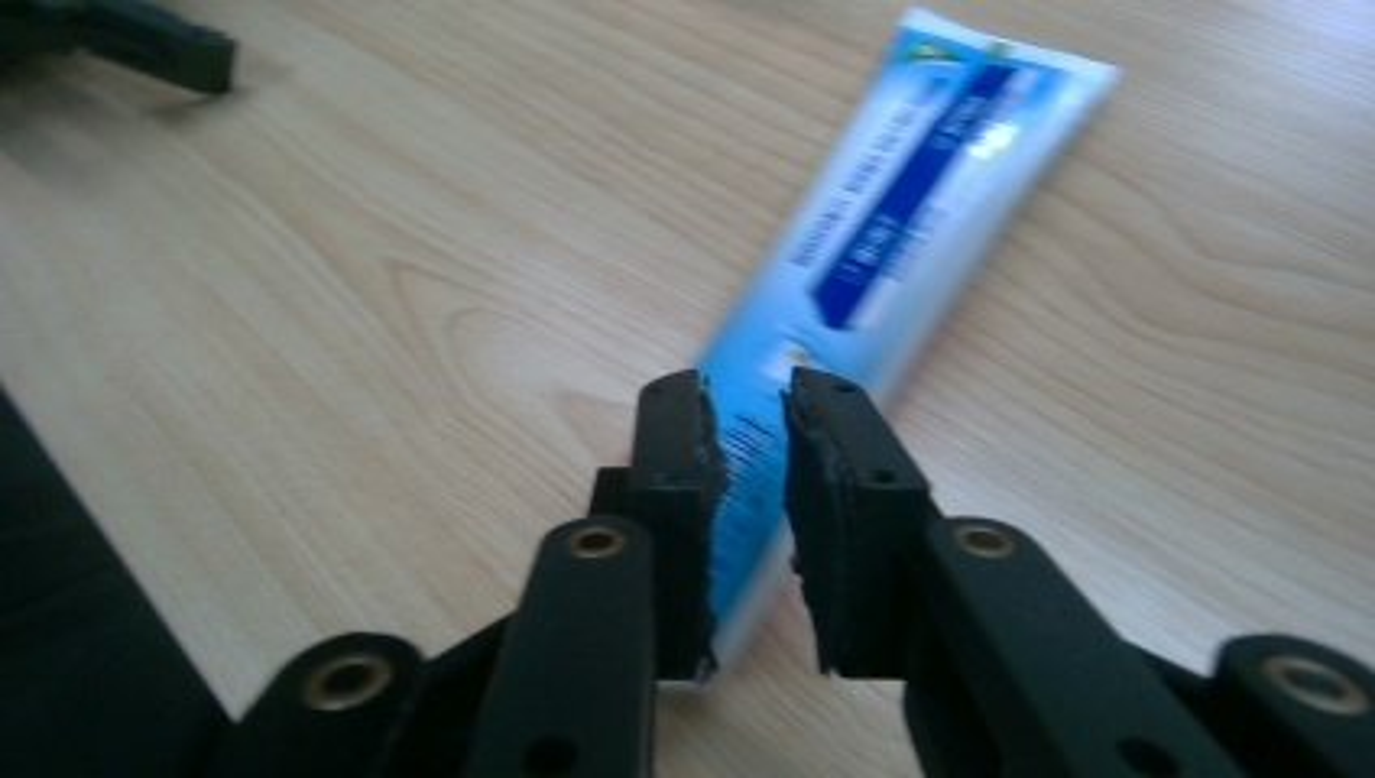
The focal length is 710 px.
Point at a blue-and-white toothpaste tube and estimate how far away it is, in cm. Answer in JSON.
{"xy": [977, 105], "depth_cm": 17.6}
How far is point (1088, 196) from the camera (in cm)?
18.1
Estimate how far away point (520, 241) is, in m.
0.203
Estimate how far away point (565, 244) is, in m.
0.200
